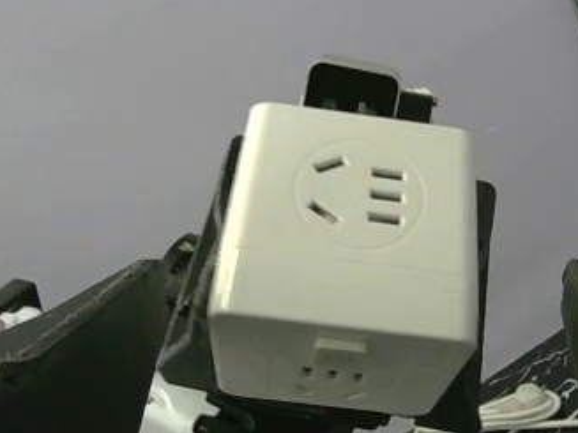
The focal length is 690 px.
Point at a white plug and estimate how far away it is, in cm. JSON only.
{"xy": [345, 276], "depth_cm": 15.2}
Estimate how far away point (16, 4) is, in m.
0.735
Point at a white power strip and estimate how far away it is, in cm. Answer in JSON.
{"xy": [532, 409], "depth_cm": 78.0}
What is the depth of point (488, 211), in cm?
27.6
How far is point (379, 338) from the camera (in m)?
0.149
